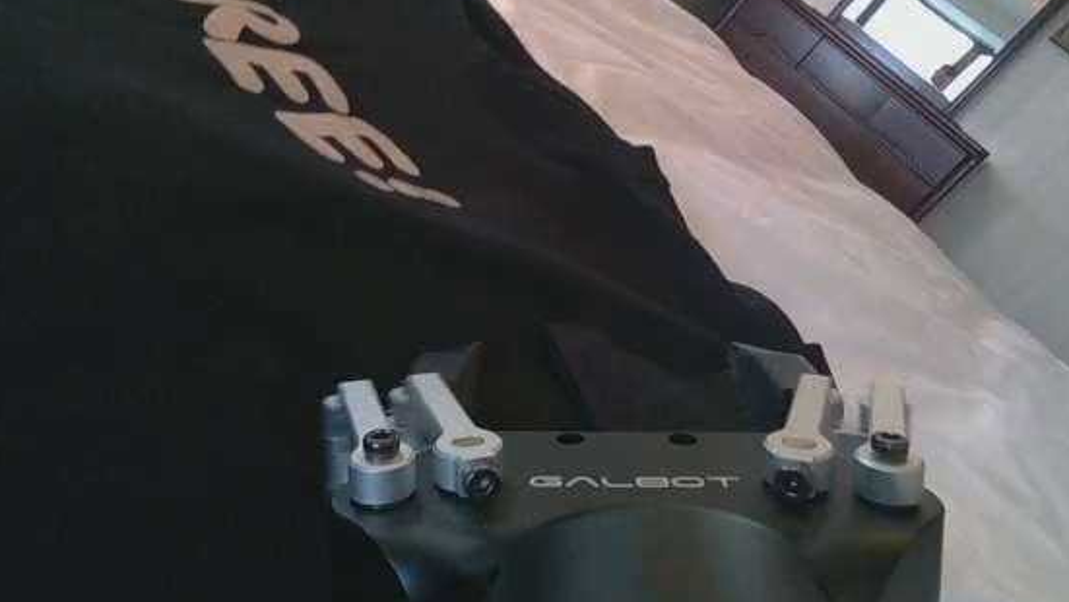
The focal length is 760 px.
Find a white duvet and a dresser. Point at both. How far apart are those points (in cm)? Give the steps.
White duvet: pixel (1060, 564), depth ~ 42.1 cm
Dresser: pixel (901, 146), depth ~ 276.1 cm
Difference across the image ~ 99.8 cm
Depth difference = 276.1 - 42.1 = 234.0 cm
Total distance = sqrt(difference across the image**2 + depth difference**2) = sqrt(99.8**2 + 234.0**2) = 254.4 cm
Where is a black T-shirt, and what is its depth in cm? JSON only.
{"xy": [272, 166], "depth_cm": 21.8}
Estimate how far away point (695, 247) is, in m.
0.39
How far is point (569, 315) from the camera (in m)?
0.27
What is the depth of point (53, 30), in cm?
21.6
